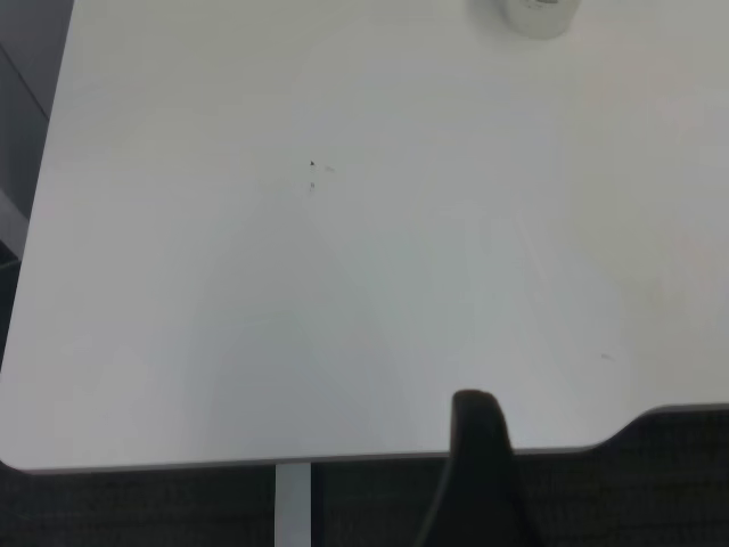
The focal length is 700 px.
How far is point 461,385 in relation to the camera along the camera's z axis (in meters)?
0.473

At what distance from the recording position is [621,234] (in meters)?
0.523

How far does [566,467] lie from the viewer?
3.836 ft

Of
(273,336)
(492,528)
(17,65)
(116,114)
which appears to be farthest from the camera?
(17,65)

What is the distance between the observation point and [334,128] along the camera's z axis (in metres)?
0.571

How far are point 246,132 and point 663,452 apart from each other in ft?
3.083

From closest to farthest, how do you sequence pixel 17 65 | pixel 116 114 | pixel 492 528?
1. pixel 492 528
2. pixel 116 114
3. pixel 17 65

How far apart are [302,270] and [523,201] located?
17.8 cm

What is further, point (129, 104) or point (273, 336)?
point (129, 104)

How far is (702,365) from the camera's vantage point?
477 mm

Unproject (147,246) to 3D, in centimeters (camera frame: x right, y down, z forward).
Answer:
(-16.8, -2.6, 52.5)

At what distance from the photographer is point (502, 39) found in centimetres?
60.9

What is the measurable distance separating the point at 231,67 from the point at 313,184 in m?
0.140

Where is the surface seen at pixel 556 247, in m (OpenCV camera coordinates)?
(0.137, -0.025, 0.518)

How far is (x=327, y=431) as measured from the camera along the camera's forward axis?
461 millimetres

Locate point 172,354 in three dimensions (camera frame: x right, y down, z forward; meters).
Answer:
(-0.139, 0.051, 0.487)

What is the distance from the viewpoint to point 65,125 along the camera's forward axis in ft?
1.887

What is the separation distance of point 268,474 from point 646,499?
0.624 metres

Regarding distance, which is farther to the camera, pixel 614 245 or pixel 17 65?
pixel 17 65

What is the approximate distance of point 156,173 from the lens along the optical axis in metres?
0.553

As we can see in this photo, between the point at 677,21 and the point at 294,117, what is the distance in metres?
0.345

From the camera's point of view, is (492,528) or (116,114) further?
(116,114)

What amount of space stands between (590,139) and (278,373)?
308 millimetres
